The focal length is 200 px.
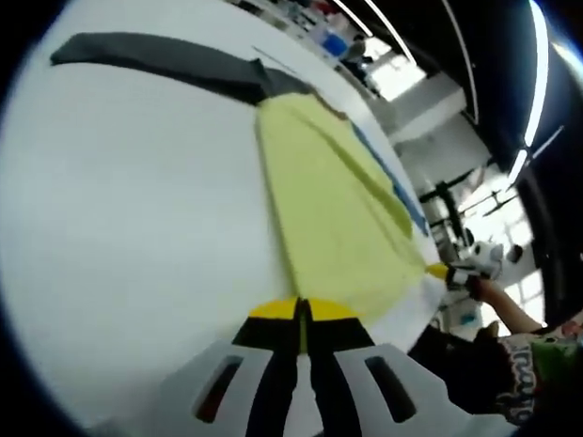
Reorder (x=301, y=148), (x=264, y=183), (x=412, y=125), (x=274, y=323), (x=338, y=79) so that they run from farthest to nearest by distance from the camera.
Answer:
(x=412, y=125), (x=338, y=79), (x=301, y=148), (x=264, y=183), (x=274, y=323)

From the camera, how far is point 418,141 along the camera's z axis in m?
3.865

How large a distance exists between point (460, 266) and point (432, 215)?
69.33 inches

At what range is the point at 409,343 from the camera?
21.3 cm

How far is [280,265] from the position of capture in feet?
0.447

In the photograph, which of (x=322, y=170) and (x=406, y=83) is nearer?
(x=322, y=170)

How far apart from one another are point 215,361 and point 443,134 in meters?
5.340

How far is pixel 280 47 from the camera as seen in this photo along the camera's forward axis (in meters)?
0.423

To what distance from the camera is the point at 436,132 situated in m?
3.529

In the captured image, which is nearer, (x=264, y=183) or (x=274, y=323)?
(x=274, y=323)

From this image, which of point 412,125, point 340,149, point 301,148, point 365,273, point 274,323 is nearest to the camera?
point 274,323

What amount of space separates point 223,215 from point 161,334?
0.269 ft

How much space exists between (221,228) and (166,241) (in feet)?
0.119

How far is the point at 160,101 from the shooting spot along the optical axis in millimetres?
117

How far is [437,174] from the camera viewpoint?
139.26 inches

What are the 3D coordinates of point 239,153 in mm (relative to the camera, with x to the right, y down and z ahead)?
(-43, -53, 155)

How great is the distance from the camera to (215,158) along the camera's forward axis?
13.7 centimetres

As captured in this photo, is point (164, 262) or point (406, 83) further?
point (406, 83)

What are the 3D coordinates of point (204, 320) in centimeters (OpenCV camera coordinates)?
(-4.6, 5.4, 8.8)

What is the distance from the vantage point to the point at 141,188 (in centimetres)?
9.1

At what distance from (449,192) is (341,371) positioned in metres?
0.926

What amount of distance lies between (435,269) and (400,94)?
183.45 inches

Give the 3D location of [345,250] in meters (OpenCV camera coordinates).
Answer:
(0.053, 0.032, 0.190)
